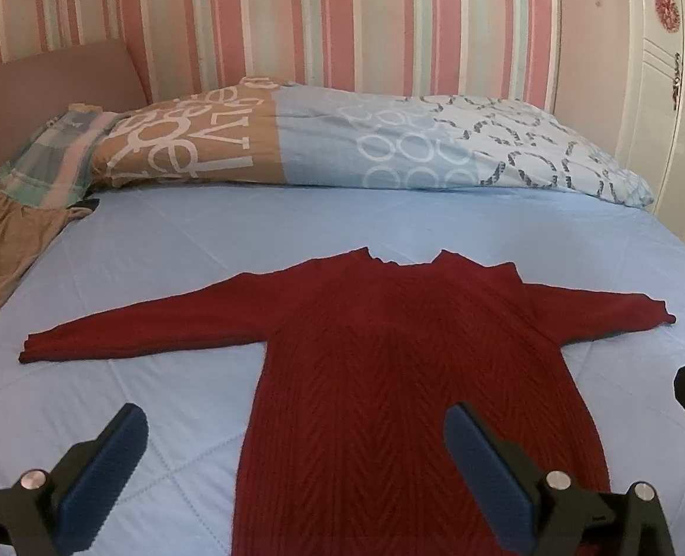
the patterned duvet @ (351, 140) camera range: 84.5 centimetres
the spot at pixel (126, 25)-the light blue bed sheet @ (187, 240) closer to camera: the light blue bed sheet @ (187, 240)
viewer distance to the dark red knitted sweater @ (387, 382): 39.6 centimetres
depth reading for the spot at pixel (244, 29): 140.0 centimetres
3D dist the spot at pixel (524, 132) to the light blue bed sheet @ (187, 240): 105.6 centimetres
